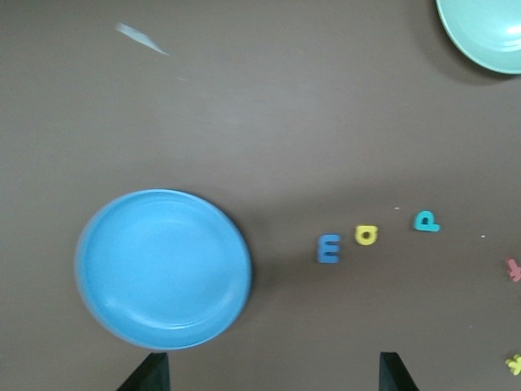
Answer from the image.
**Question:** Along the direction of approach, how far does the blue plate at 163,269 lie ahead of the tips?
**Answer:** ~0.272 m

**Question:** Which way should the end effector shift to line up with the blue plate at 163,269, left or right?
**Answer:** left

